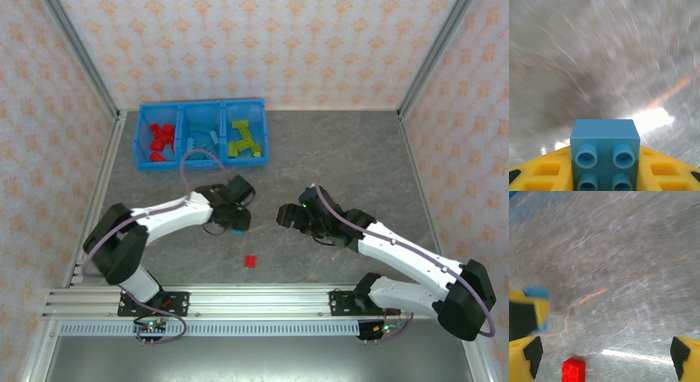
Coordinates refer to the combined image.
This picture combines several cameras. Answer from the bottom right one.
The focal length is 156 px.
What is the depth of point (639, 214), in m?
0.205
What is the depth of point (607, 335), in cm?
22.6
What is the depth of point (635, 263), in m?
0.207
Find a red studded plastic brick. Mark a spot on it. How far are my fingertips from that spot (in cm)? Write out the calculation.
Where the fingertips would meet: at (606, 343), depth: about 9.3 cm
Red studded plastic brick: at (573, 370), depth: about 23.3 cm
Forward = object depth - fingertip depth = 23.3 - 9.3 = 14.0 cm
Right of the fingertips: about -4.9 cm
Down from the fingertips: about 9.3 cm
Total distance = sqrt(forward^2 + right^2 + down^2) = sqrt(14.0^2 + (-4.9)^2 + 9.3^2) = 17.5 cm
